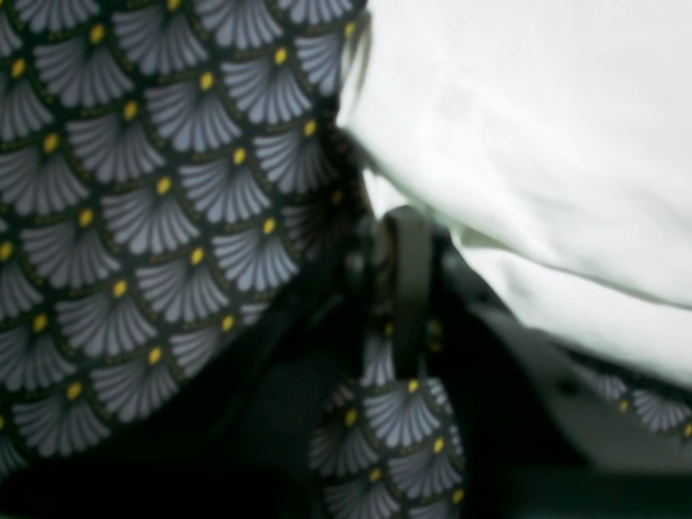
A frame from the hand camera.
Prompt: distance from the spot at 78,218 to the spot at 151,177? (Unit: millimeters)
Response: Close to 28 mm.

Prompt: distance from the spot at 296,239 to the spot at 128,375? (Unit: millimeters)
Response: Close to 79 mm.

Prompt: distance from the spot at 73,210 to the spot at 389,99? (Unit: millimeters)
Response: Close to 120 mm.

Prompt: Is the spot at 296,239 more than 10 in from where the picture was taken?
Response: no

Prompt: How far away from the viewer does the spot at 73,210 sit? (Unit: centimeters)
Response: 14.7 cm, roughly.

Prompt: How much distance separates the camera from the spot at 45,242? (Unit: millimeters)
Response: About 147 mm.

